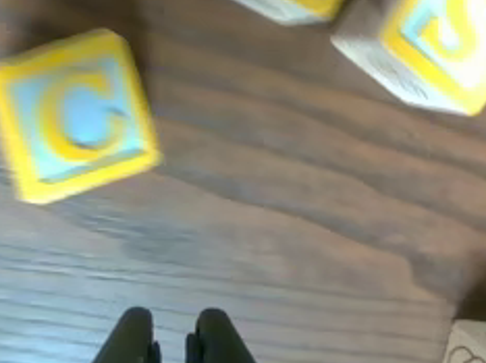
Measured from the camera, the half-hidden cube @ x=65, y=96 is 14.0 centimeters away.
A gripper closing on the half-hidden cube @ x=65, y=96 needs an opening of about 3.1 centimeters.
